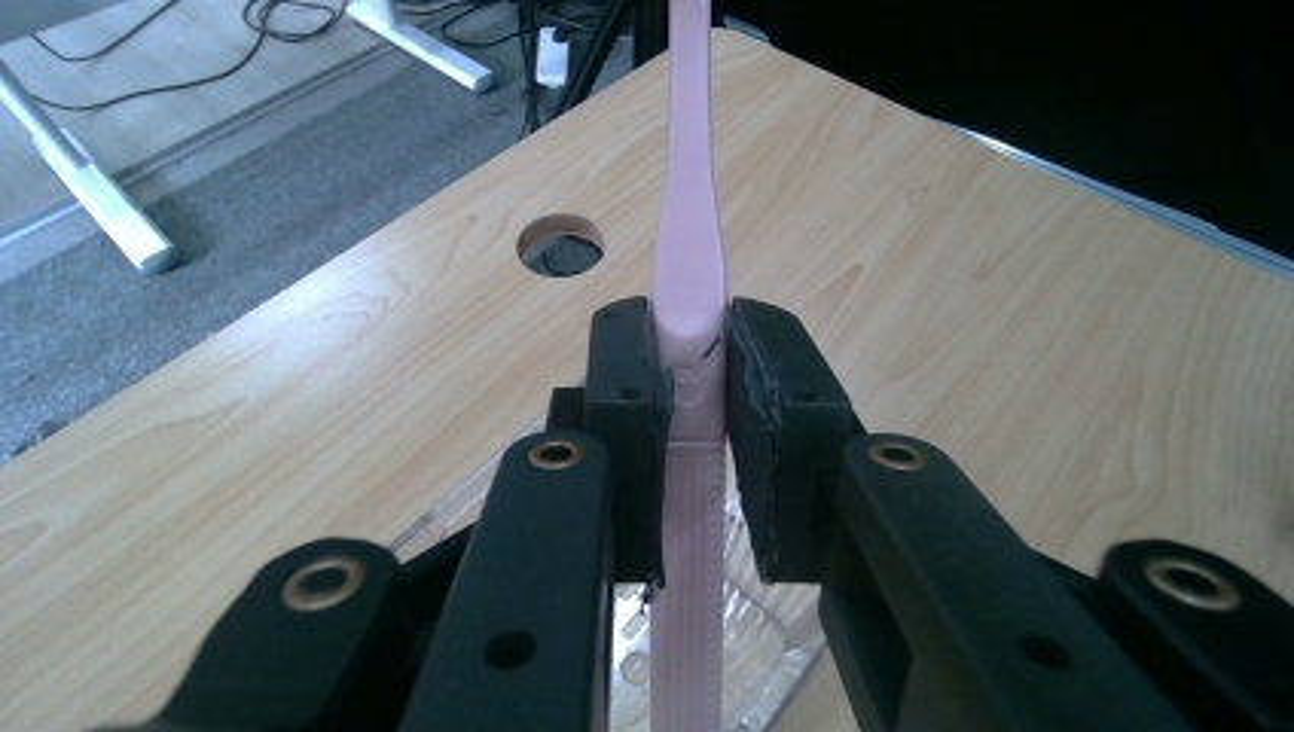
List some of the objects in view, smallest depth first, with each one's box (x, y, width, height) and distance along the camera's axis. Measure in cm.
clear plastic container: [391, 461, 433, 271], 24.9 cm
black cable: [516, 0, 27, 137], 130.7 cm
white power adapter: [534, 27, 37, 61], 136.6 cm

